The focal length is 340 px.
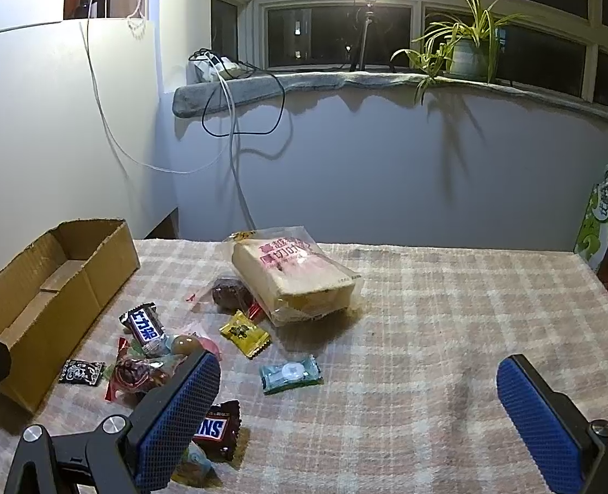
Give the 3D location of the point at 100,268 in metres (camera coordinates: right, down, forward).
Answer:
(-0.232, 0.021, 0.330)

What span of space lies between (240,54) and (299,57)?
26.4 cm

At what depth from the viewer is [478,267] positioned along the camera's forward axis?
35.1 cm

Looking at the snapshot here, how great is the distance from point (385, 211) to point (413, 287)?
0.495 metres

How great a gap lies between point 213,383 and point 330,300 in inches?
7.51

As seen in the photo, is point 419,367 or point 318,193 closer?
point 419,367

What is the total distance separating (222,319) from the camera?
1.048 feet

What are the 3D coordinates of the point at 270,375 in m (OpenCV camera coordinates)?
(-0.028, 0.100, 0.252)

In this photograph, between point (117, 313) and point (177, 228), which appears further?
point (177, 228)

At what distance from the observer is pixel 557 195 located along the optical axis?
26.78 inches

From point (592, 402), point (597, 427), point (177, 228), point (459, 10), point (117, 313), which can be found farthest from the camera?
point (459, 10)

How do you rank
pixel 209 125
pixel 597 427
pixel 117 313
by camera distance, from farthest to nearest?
1. pixel 209 125
2. pixel 117 313
3. pixel 597 427

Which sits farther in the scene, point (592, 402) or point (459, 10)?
point (459, 10)

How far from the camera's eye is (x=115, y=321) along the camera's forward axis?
0.322 meters

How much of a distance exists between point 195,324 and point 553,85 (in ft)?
5.678

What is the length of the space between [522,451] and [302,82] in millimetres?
745

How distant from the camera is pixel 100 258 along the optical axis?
330 millimetres

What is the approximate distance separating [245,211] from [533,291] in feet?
2.346

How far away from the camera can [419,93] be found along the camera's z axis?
651 millimetres

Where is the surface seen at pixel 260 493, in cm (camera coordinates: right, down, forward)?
(-3.3, 15.2, 16.8)

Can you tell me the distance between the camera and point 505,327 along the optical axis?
268 millimetres

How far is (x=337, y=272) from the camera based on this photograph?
0.297m

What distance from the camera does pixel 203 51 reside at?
85.8cm
